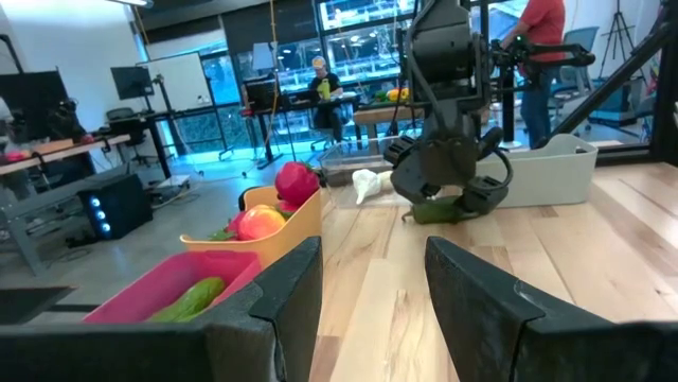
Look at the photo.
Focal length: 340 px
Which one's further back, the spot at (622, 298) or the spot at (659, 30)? the spot at (659, 30)
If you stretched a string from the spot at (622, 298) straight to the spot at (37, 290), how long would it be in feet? 11.4 feet
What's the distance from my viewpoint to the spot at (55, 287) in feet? 8.5 feet
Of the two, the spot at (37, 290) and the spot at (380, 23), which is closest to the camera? the spot at (37, 290)
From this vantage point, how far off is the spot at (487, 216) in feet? 1.8 feet
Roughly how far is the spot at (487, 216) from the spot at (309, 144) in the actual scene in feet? 12.4 feet
